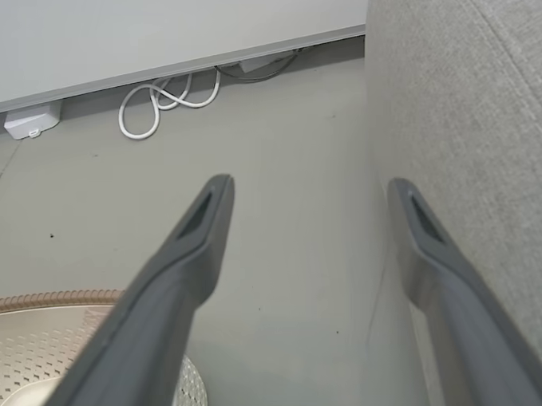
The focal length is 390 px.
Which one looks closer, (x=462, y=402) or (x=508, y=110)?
(x=462, y=402)

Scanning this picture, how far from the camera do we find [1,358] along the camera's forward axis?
0.433 metres

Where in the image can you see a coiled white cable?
[165, 104]

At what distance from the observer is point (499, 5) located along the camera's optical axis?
165mm

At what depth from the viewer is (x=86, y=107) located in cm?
82.3

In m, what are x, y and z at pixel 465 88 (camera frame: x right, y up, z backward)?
(0.089, 0.052, -0.167)

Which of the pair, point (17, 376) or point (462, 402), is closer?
point (462, 402)

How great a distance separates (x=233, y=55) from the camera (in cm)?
69.1

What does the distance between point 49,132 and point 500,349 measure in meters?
0.892

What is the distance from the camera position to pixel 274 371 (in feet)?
1.420

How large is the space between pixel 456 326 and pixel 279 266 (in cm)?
44.2

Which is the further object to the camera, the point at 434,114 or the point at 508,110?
the point at 434,114

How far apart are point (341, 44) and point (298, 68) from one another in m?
0.112

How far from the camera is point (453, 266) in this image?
7.4 centimetres

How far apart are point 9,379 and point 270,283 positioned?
298mm

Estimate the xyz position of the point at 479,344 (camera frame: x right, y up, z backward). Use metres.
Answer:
(0.034, -0.023, -0.062)

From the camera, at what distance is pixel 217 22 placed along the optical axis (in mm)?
640

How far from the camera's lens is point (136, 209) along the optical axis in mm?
621
